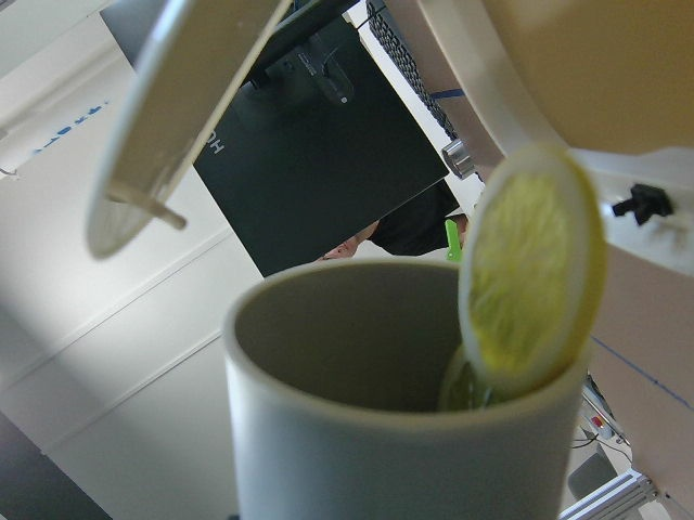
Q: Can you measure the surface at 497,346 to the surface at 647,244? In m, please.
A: About 0.056 metres.
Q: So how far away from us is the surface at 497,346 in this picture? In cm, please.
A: Around 11.0 centimetres.
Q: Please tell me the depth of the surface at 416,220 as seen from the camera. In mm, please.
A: Approximately 1674 millimetres.
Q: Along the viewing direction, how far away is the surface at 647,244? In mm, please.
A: 132 millimetres from the camera.
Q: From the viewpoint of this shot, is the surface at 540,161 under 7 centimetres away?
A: no
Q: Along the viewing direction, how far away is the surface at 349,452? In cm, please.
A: Approximately 8.6 centimetres.
